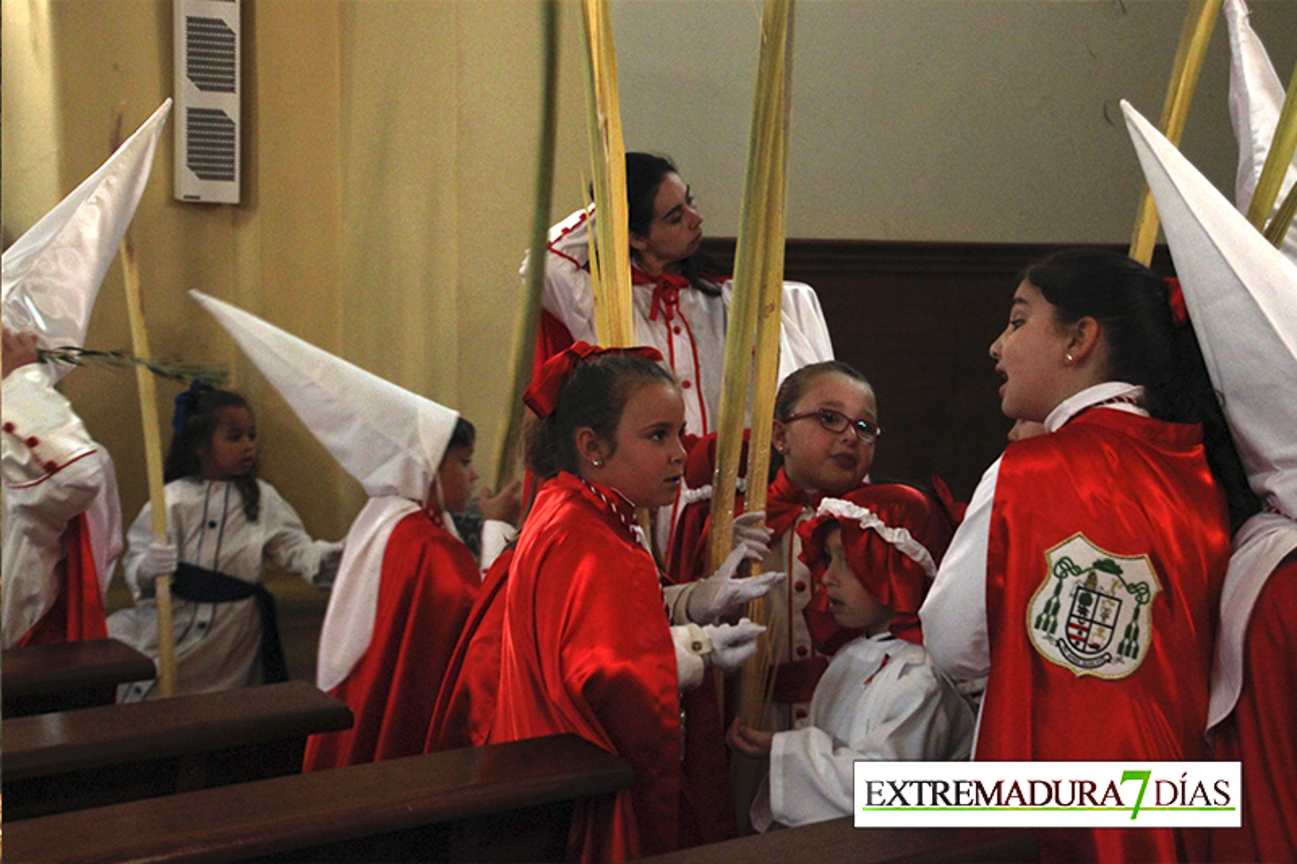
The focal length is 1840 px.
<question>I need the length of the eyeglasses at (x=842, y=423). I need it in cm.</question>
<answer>~13 centimeters.</answer>
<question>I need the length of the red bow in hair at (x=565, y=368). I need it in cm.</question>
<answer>~18 centimeters.</answer>
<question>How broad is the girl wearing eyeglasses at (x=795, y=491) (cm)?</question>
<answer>~35 centimeters.</answer>
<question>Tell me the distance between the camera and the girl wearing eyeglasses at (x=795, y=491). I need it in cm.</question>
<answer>~252 centimeters.</answer>
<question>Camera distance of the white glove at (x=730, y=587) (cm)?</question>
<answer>~228 centimeters.</answer>
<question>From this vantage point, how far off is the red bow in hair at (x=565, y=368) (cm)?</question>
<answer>~234 centimeters.</answer>
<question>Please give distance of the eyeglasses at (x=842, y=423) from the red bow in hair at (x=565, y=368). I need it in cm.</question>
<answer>~39 centimeters.</answer>
